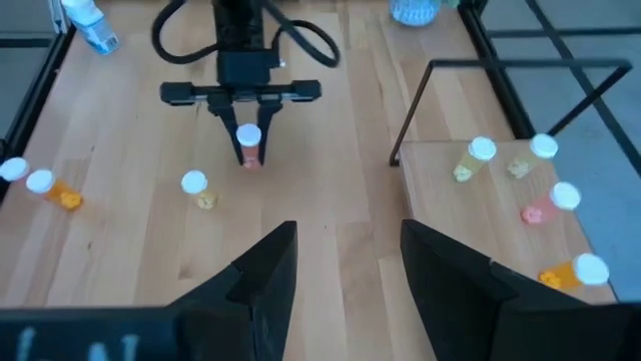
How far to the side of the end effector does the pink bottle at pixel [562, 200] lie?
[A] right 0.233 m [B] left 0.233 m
A
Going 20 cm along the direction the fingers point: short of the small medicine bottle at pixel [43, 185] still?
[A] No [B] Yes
B
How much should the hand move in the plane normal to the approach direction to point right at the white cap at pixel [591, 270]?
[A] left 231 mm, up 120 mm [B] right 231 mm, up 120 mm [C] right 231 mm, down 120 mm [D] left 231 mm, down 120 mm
C
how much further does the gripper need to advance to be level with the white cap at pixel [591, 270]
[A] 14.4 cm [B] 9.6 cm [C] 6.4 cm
A
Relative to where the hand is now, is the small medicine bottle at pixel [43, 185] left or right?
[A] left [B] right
A
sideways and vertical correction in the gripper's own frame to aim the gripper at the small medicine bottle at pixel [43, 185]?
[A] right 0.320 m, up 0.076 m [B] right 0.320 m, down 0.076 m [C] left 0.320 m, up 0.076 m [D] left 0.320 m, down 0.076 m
D
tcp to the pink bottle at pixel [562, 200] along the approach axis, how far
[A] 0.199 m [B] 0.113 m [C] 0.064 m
A
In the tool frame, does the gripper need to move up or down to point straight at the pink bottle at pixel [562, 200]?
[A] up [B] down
B
